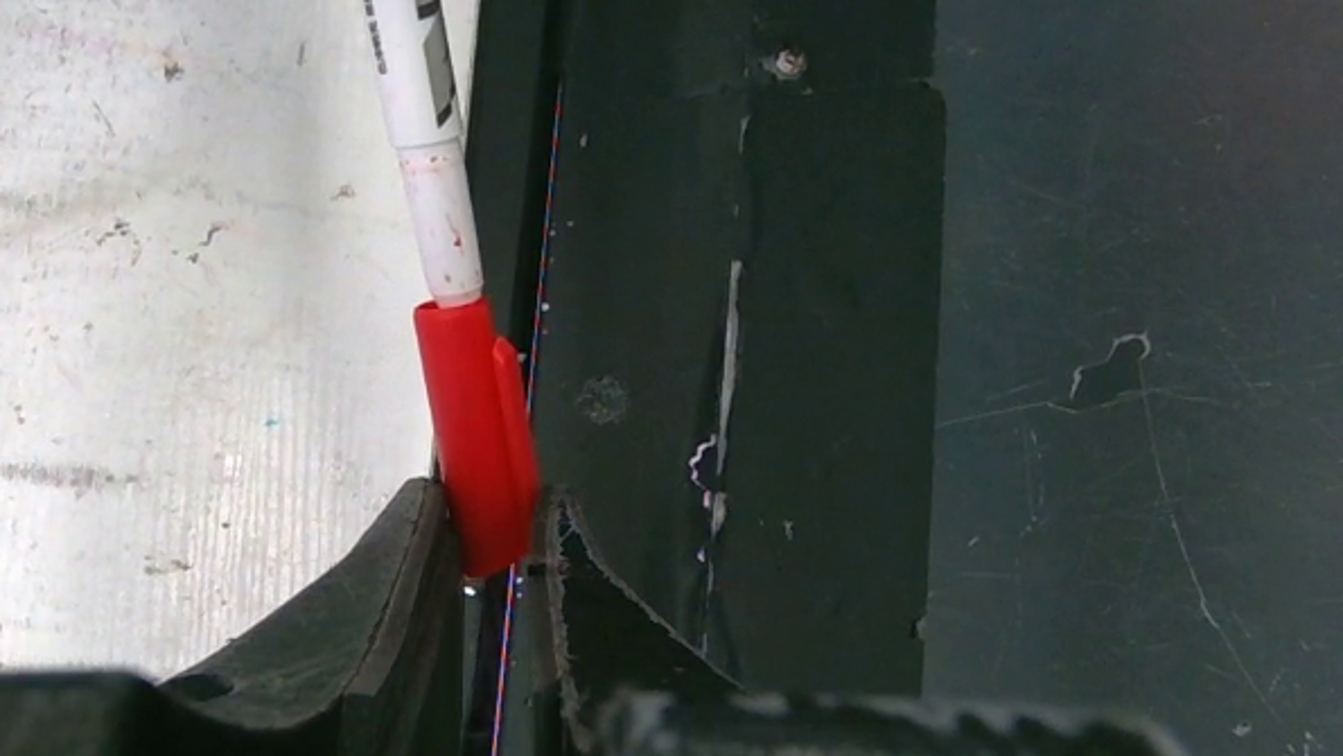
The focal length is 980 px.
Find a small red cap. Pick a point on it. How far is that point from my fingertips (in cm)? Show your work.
Where the fingertips would meet: at (493, 504), depth: about 14.9 cm
Small red cap: at (475, 393), depth: about 13.4 cm
Ahead = object depth - fingertip depth = 13.4 - 14.9 = -1.5 cm
Right of the fingertips: about -0.2 cm
Down from the fingertips: about -1.7 cm
Total distance = sqrt(ahead^2 + right^2 + down^2) = sqrt((-1.5)^2 + (-0.2)^2 + (-1.7)^2) = 2.3 cm
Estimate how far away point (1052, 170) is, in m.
0.33
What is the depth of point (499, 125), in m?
0.33
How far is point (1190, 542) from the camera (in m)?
0.32
